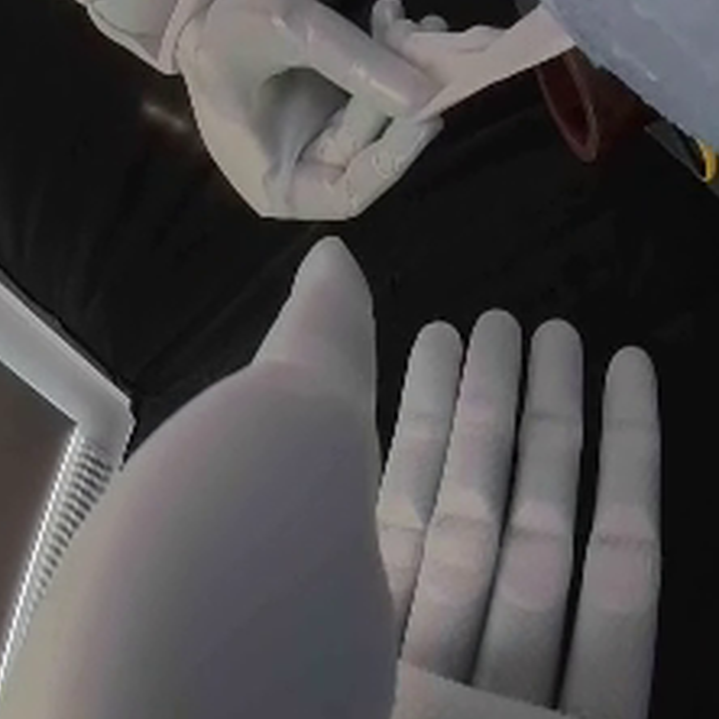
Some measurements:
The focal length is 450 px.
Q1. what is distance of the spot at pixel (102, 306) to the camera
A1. About 1.4 metres.

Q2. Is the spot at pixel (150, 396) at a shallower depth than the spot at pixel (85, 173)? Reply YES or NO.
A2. NO

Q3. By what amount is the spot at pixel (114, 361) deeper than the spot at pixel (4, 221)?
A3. 0.4 metres.

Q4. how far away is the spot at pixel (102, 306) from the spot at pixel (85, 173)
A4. The distance is about 0.4 metres.

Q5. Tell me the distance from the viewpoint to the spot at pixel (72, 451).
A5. The camera is 1.3 metres from the spot at pixel (72, 451).

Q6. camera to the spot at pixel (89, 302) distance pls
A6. It's roughly 1.4 metres from the lens.

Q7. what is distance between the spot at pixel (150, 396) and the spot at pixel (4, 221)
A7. It comes to 0.8 metres.

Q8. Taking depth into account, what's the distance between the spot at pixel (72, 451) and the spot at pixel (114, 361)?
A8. Close to 0.4 metres.

